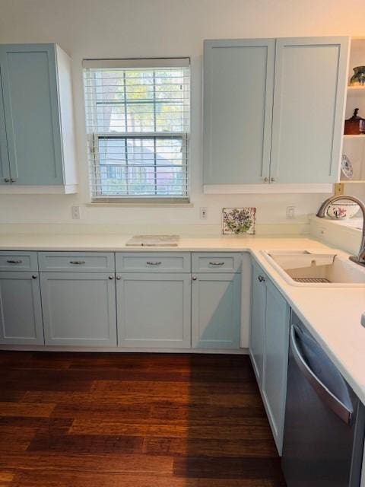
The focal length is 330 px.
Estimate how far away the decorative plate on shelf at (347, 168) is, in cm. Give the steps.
Edges: (346, 155), (346, 179)
Physical size ≈ 19.5 cm
Size in the image = 179 - 155 = 24 px
Depth = focal length * physical size / size in the image = 330 * 19.5 / 24 = 268.1 cm
